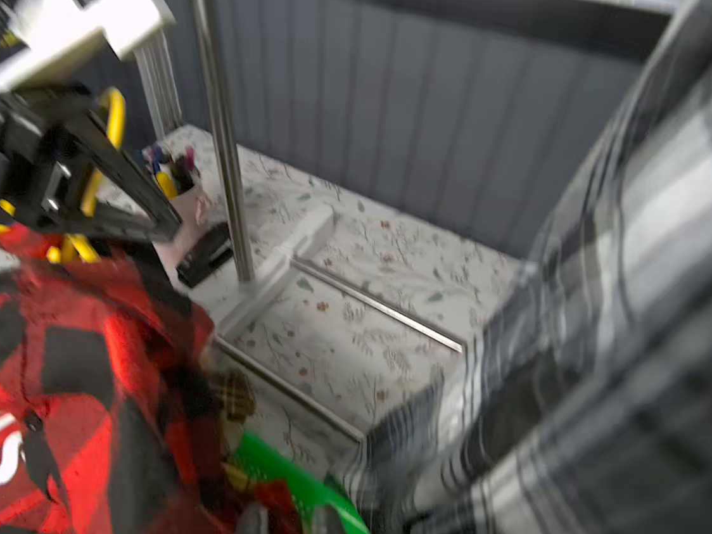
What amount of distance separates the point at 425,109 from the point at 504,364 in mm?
507

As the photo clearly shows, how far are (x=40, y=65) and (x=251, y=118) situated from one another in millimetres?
618

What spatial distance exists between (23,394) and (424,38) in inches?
22.07

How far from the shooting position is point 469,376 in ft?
0.69

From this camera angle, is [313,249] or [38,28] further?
[313,249]

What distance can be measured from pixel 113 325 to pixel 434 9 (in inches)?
20.56

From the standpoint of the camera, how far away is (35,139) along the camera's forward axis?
0.604 feet

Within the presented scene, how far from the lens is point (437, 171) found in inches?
26.24

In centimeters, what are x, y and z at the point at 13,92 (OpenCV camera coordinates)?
(-16.8, -8.0, 19.1)

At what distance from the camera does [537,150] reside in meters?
0.58

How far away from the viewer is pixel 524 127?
0.57 meters

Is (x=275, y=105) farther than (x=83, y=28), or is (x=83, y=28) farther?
(x=275, y=105)

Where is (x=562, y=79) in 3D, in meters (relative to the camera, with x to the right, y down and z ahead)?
(0.224, -0.194, 0.525)

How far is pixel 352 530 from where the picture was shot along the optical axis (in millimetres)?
317

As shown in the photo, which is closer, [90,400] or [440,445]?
[90,400]

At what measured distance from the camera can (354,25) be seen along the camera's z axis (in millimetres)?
602

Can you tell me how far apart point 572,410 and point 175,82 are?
92.7 centimetres

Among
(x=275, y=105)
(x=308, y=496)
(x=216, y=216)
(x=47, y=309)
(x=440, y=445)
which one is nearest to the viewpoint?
(x=47, y=309)

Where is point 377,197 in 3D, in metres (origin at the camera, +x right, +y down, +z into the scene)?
(0.031, -0.109, 0.748)

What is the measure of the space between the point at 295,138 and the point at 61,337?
2.086 ft

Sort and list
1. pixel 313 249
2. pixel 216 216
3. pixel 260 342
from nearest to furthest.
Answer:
pixel 260 342
pixel 313 249
pixel 216 216

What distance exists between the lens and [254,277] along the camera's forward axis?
1.785ft

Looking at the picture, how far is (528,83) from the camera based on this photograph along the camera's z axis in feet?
1.78
